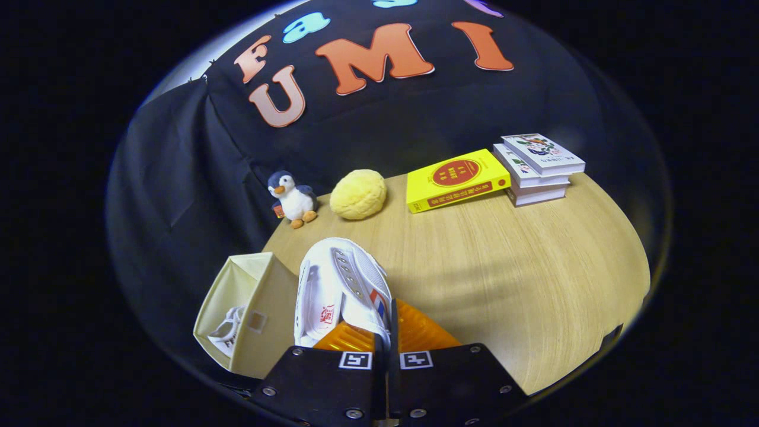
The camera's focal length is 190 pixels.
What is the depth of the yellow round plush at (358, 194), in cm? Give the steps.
Actual size ≈ 15.0 cm
Edges: (331, 194), (386, 194)
Apparent size = 386 - 331 = 55 px
Distance from the camera = focal length × actual size / apparent size = 190 × 15.0 / 55 = 51.8 cm
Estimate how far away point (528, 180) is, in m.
0.337
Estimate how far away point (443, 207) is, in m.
0.464
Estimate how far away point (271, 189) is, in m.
0.557
